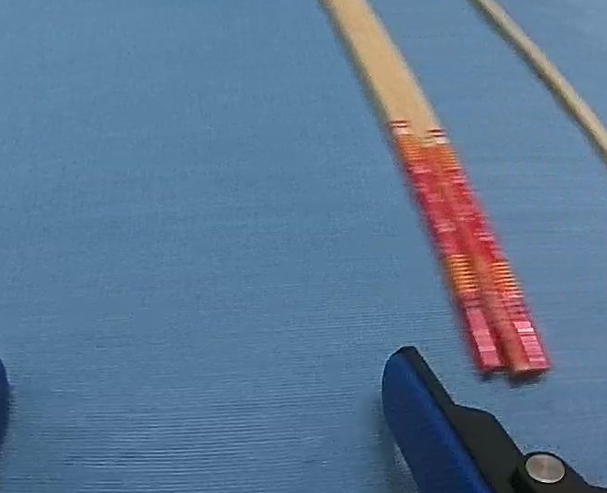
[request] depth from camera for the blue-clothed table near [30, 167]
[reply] 5.9 in.
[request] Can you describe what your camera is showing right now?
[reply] I see a blue surface with a pair of wooden chopsticks lying side by side, their ends decorated in red, pink and orange. Another thin wooden stick lies at the upper right. Parts of my blue and black gripper show at the lower edges of the view.
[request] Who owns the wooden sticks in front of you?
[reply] I can't tell from the photo.
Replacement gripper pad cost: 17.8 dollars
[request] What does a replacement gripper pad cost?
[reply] A replacement gripper pad costs 17.8 dollars.
